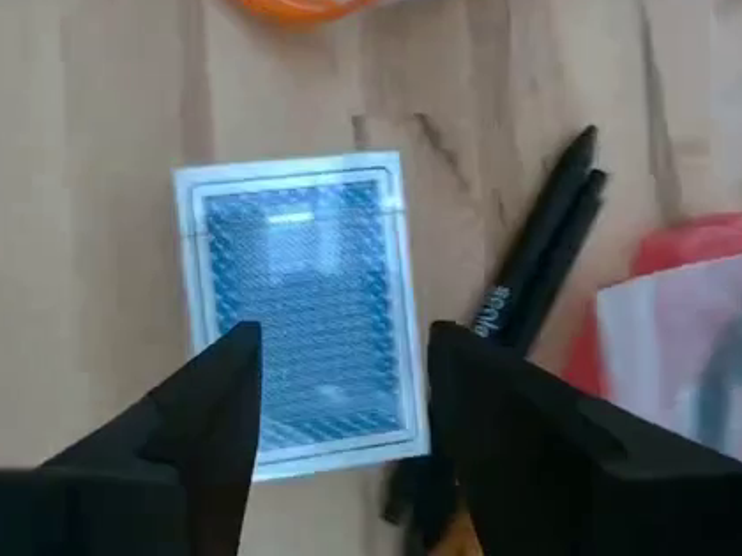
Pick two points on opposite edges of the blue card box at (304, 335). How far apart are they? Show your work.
Real span: about 9.1 cm
Opposite edges: (286, 159), (318, 470)
Span in pixels = sqrt((318 - 286)^2 + (470 - 159)^2) = 313 px
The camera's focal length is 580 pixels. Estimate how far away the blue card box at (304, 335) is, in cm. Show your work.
Distance = focal length * real span / span in pixels = 580 * 9.1 / 313 = 16.9 cm
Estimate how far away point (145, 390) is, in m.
0.179
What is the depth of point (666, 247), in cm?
18.5
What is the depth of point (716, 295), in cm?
17.3
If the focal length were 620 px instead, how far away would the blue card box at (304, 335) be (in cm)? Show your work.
Distance = focal length * real span / span in pixels = 620 * 9.1 / 313 = 18.0 cm
